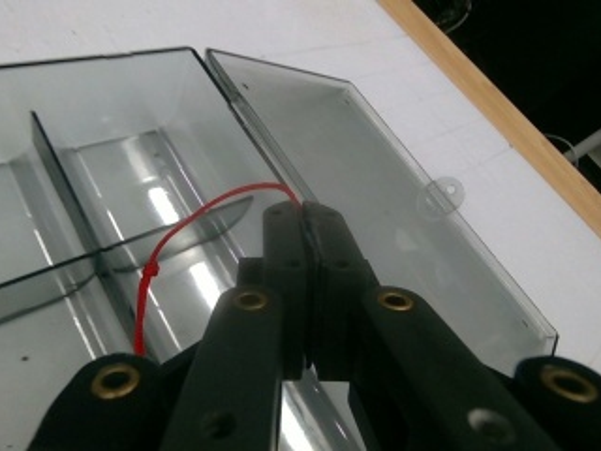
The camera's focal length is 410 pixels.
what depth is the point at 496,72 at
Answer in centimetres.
Roughly 159.5 cm.
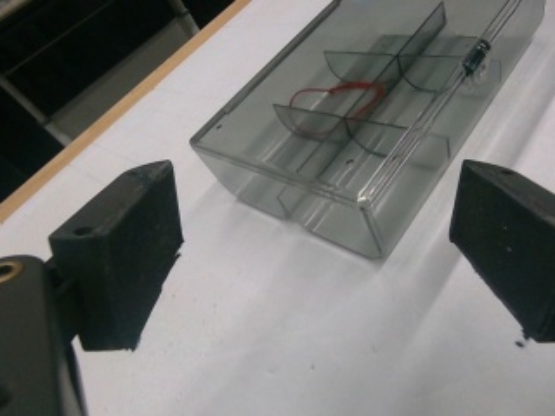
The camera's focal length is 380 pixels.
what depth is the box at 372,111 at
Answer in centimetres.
Roughly 22.8 cm.
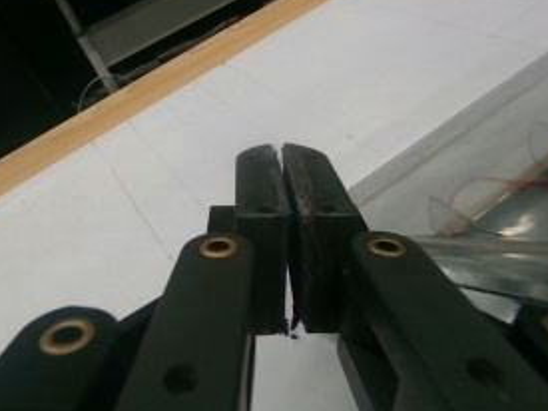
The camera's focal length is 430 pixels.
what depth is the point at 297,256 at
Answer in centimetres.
Roughly 9.2 cm.
